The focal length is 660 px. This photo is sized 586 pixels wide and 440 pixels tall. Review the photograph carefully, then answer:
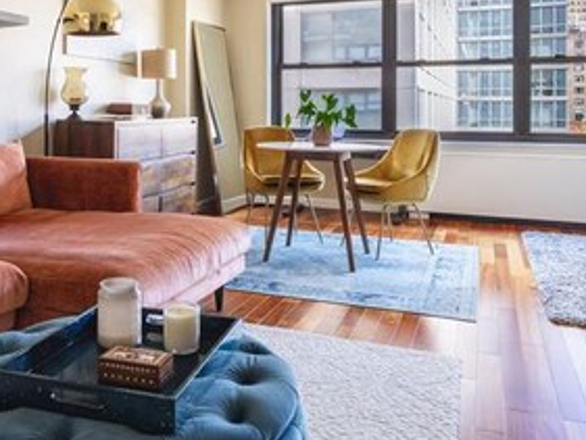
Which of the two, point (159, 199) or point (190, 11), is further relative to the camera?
point (190, 11)

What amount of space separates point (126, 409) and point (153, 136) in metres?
3.49

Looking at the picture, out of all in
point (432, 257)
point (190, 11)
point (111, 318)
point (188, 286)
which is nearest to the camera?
point (111, 318)

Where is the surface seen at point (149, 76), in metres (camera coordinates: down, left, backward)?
(-1.09, 1.09, -4.85)

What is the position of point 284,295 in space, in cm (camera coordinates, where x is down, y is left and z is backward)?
(40, 7, -375)

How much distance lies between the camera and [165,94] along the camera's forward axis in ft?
19.0

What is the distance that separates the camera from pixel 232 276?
319 centimetres

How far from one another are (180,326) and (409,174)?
400 cm

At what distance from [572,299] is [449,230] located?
6.76 ft

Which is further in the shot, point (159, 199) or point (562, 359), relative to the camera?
point (159, 199)

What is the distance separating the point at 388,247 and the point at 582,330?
1822 millimetres

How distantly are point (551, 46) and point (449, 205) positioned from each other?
5.36 ft

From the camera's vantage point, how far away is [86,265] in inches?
90.1

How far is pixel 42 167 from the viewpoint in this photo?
350 cm

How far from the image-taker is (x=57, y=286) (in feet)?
7.42

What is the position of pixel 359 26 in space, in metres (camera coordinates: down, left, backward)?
(-1.93, -0.63, -6.69)

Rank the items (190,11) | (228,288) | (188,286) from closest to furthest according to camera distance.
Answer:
1. (188,286)
2. (228,288)
3. (190,11)

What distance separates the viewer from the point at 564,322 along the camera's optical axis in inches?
138

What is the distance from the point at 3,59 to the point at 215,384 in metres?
3.13

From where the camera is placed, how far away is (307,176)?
5.29 meters

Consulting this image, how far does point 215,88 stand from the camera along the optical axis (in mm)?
6274

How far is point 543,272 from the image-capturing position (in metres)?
4.50

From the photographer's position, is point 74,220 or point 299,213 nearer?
point 74,220
